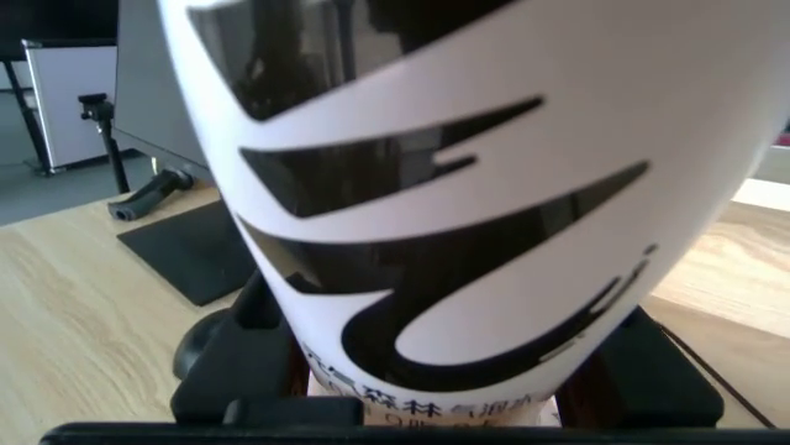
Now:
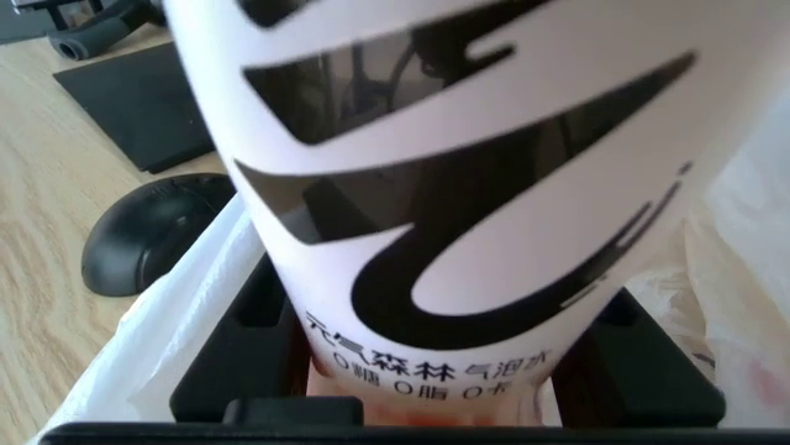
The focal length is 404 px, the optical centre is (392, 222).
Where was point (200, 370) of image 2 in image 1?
on the gripper
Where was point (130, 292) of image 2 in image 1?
hidden
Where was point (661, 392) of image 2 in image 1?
on the gripper
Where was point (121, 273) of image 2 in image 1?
hidden
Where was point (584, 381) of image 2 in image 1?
on the gripper
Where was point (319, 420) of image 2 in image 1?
on the gripper
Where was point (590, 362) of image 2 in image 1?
on the gripper
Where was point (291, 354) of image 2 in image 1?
on the gripper
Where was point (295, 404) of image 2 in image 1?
on the gripper
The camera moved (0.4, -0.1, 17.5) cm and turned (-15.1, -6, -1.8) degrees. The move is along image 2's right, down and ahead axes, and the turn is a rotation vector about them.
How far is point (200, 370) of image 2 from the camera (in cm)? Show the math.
Match in image 1: it moves with the camera, so can't triangulate
Depth by eye ≈ 7.3 cm
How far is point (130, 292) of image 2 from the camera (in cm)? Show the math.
Match in image 1: hidden, so can't triangulate
Depth by eye ≈ 19.2 cm
